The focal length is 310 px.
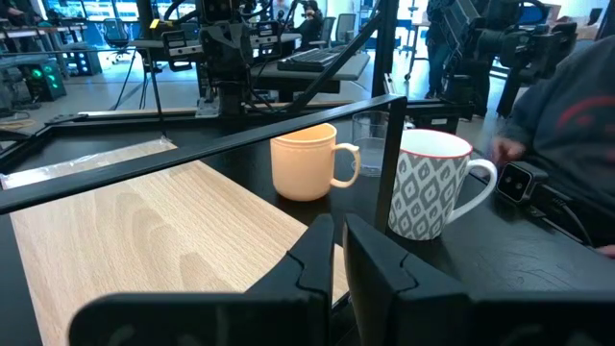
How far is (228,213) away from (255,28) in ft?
1.14

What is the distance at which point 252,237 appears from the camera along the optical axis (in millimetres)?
271

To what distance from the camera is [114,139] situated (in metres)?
0.62

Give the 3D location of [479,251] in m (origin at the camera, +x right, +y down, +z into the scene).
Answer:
(0.180, 0.080, 0.328)

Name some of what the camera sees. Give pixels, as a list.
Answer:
- person (567,125)

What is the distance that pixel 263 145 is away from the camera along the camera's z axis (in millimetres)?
591

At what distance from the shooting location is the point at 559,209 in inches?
14.69

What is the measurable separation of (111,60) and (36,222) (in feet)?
18.16

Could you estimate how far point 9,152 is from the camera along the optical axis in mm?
523

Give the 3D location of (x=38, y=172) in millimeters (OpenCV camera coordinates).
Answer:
(-338, -5, 384)

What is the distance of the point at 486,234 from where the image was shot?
0.35 meters

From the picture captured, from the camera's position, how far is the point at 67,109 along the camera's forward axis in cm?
373.9

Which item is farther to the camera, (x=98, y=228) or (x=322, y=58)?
(x=322, y=58)

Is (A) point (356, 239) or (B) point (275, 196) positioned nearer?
(A) point (356, 239)

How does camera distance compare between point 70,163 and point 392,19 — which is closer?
point 70,163

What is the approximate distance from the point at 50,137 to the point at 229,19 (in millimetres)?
451

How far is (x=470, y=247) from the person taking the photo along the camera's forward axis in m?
0.33

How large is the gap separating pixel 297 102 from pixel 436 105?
15.23 inches
